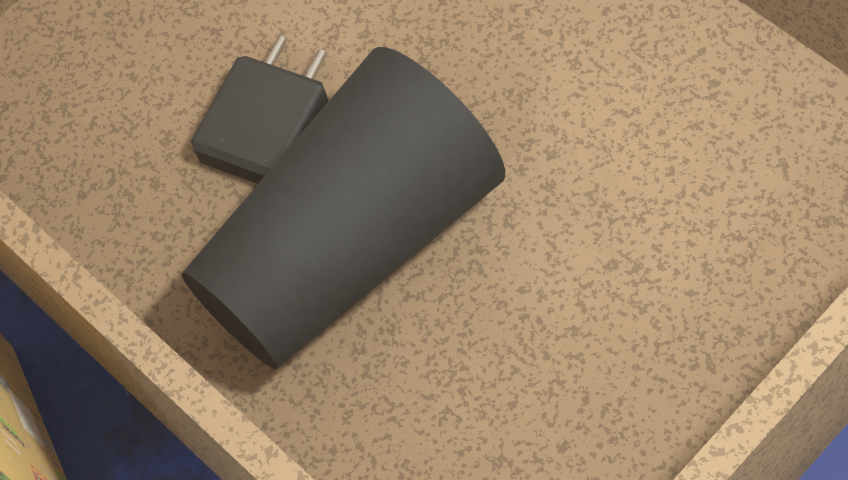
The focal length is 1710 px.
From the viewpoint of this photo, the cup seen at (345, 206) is 0.621 m away.
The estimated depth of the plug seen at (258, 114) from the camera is 0.695 m.
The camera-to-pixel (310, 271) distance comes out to 0.619 m.
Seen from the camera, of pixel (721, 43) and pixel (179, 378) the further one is pixel (721, 43).
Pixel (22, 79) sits 0.736 m from the camera.
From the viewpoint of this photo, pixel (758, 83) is 0.694 m away.
